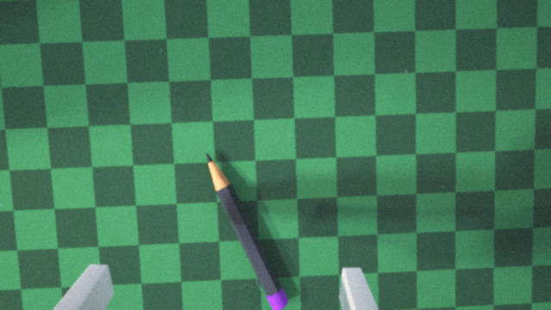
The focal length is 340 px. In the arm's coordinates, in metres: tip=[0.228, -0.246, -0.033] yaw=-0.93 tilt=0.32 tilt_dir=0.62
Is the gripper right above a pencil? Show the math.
Pencil: pixel (248, 238)
Spot straight below the gripper: (238, 238)
Gap right in the picture ≈ 0.007 m
Gap up in the picture ≈ 0.002 m
Picture right, in the arm's axes = (cos(yaw), sin(yaw)) = (cos(-0.93), sin(-0.93)) = (0.598, -0.802)
Picture up, in the arm's axes = (-sin(yaw), cos(yaw)) = (0.802, 0.598)
Move = gap right * picture right + gap up * picture up = 0.007 * (0.598, -0.802) + 0.002 * (0.802, 0.598) = (0.006, -0.004) m
Target = tip + move = (0.228, -0.246) + (0.006, -0.004) = (0.234, -0.250) m
Length of the move = sqrt(0.006^2 + (-0.004)^2) = 0.007 m
Lined up (within 0.02 m)? 0.007 < 0.02, so yes
